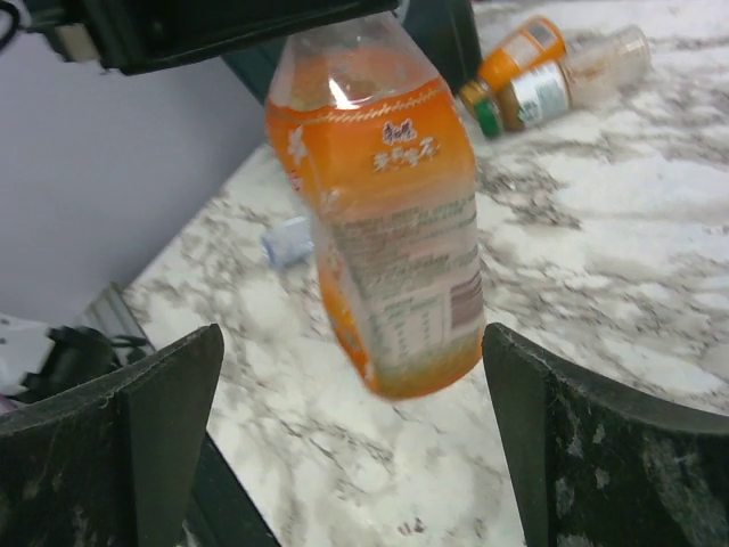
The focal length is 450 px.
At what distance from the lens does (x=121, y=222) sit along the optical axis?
0.709 metres

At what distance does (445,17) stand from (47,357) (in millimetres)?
545

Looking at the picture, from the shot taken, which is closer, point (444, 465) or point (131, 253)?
point (444, 465)

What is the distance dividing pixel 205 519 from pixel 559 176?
0.477 metres

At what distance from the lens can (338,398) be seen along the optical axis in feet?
1.383

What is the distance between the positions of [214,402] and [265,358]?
75mm

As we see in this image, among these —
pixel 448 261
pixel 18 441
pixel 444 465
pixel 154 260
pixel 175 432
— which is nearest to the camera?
pixel 18 441

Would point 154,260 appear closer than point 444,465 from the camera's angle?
No

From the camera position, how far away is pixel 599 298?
0.359 m

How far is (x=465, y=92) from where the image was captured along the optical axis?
0.520 m

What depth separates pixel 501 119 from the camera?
482 millimetres

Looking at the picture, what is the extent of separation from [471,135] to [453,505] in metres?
0.401

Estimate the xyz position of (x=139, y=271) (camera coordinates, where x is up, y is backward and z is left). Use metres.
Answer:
(0.008, -0.758, 0.390)

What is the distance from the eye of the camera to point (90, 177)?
2.151ft

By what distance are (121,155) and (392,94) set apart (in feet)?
2.192

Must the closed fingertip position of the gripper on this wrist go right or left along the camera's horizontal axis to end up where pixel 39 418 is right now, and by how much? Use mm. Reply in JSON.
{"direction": "left", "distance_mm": 51}

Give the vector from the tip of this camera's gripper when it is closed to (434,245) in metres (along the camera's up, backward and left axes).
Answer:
(0.030, -0.006, -0.029)

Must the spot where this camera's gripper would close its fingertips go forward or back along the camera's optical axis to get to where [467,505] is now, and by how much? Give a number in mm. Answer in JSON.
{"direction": "forward", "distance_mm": 174}

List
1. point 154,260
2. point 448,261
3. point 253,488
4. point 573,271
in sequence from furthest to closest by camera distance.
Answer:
point 154,260
point 253,488
point 573,271
point 448,261

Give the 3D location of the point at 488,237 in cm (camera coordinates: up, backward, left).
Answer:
(3.9, -44.2, -11.9)

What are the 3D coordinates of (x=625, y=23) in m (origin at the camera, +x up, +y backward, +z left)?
(0.297, -0.517, -0.302)

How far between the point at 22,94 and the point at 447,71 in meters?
0.545

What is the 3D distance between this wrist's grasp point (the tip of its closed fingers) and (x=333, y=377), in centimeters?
30.1

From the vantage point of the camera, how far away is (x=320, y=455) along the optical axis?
1.308ft

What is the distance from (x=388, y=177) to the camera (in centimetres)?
13.7

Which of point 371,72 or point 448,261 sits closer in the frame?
point 371,72

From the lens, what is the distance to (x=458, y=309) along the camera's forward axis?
176mm
